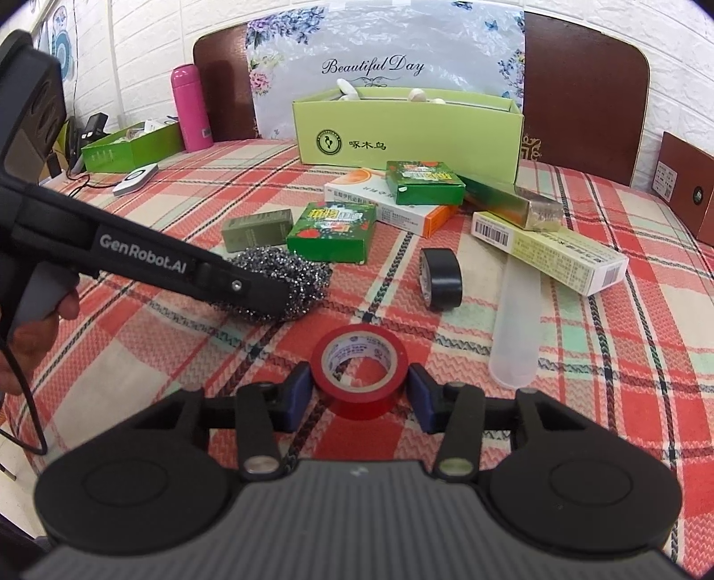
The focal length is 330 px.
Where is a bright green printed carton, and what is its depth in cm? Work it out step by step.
Position in the image: (333, 232)
Endpoints: (291, 230), (372, 234)
Size in the image = √((372 - 291)² + (234 - 230)²) = 81 px
True size ≈ 6.2 cm
Depth = focal length × true size / size in the image = 330 × 6.2 / 81 = 25.3 cm
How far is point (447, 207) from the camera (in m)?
0.279
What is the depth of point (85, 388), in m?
0.156
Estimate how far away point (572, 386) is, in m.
0.150
